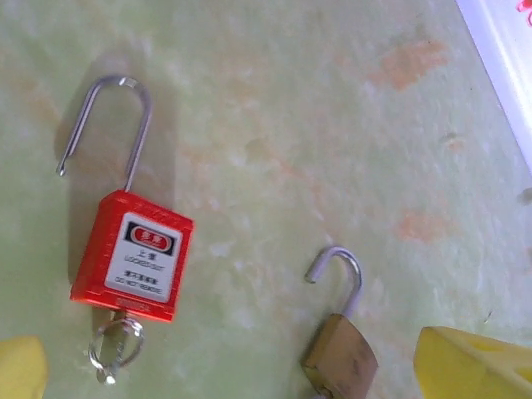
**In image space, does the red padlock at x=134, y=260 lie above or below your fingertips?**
Above.

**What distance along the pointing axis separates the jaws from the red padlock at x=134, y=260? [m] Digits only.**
0.060

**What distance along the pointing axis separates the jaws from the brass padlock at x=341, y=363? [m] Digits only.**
0.092

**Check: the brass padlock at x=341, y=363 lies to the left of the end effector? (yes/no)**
No.

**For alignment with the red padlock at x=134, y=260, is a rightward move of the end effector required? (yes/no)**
No.

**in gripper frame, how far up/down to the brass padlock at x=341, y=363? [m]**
0.106 down

